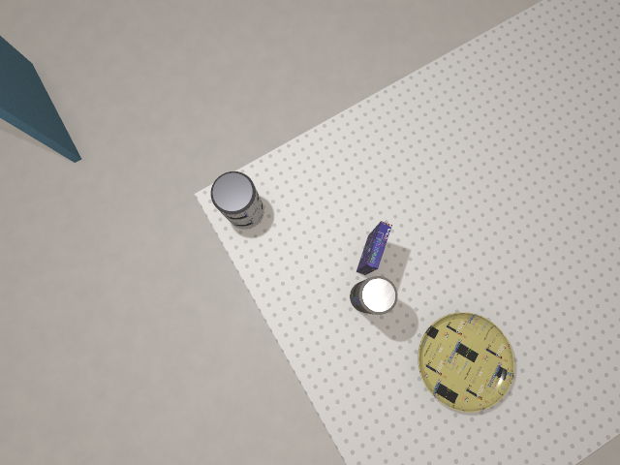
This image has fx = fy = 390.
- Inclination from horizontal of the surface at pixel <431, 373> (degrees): 1
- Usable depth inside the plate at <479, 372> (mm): 14
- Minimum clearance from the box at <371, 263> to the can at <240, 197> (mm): 184
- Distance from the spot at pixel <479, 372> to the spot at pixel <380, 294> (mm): 254
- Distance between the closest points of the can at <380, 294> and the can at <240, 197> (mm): 196
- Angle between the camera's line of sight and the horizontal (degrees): 80
